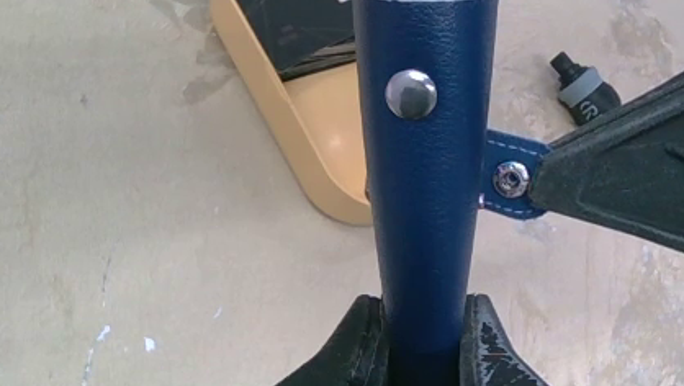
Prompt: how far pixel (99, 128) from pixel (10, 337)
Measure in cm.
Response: Approximately 11.6 cm.

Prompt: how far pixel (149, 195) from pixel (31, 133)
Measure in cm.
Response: Approximately 6.4 cm.

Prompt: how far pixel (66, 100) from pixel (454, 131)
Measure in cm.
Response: Approximately 35.3 cm.

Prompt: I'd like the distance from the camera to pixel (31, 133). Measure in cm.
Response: Approximately 39.3 cm.

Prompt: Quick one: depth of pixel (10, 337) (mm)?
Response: Approximately 356 mm.

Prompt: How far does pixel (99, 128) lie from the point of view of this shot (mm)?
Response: Approximately 407 mm.

